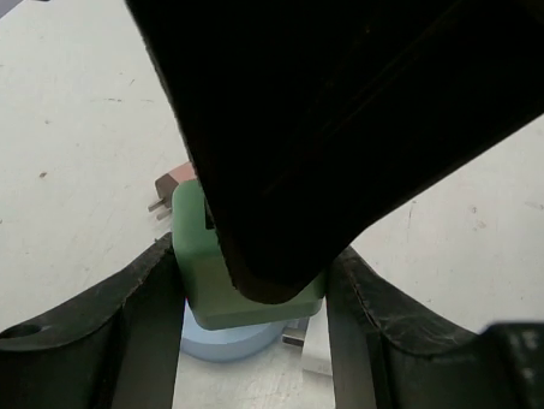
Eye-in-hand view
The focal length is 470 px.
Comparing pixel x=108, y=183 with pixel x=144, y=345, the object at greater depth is pixel x=108, y=183.
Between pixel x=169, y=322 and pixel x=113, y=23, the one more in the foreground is pixel x=169, y=322.
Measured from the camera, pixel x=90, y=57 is 544 millimeters away.
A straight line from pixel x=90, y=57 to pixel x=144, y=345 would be 524 millimeters long.
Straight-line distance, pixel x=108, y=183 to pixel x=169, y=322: 329 millimeters.
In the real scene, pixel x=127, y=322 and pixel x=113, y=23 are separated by 587 millimeters, point to point.
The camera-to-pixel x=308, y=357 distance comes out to 293 millimeters.
